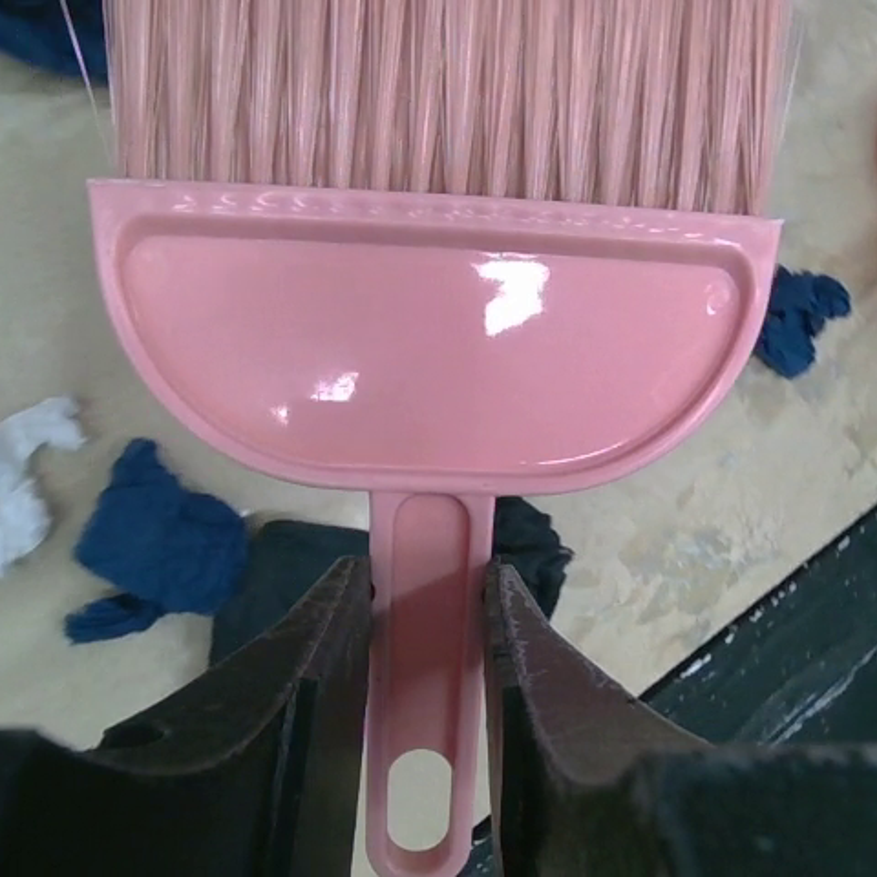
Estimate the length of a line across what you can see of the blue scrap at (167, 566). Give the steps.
True span ~ 4.6 cm
Edge pixels: (86, 528), (229, 596)
Span in pixels = sqrt((229 - 86)**2 + (596 - 528)**2) = 158 px
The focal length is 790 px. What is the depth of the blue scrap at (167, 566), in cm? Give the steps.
Depth = focal length * true span / span in pixels = 790 * 4.6 / 158 = 23.0 cm
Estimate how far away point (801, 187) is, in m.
0.387
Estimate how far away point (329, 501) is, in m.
0.278
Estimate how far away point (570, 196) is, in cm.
13.3
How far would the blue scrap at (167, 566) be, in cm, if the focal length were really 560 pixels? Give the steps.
Depth = focal length * true span / span in pixels = 560 * 4.6 / 158 = 16.3 cm
